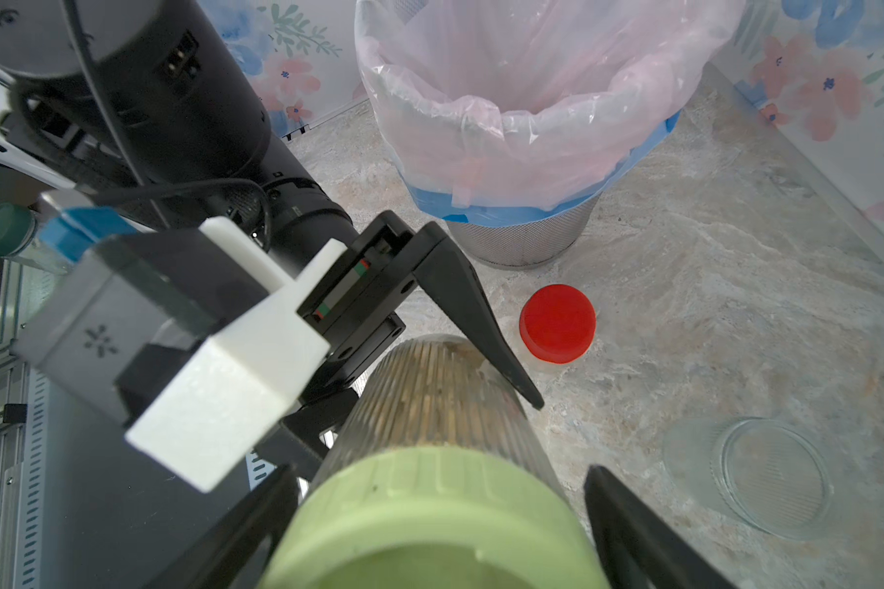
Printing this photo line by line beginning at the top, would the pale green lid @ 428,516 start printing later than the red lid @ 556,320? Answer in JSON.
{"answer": "yes"}
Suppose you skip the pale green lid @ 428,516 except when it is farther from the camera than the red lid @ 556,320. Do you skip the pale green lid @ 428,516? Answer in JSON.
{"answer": "yes"}
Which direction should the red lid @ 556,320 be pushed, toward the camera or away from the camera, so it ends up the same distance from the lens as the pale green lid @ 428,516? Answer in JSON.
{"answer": "toward the camera"}
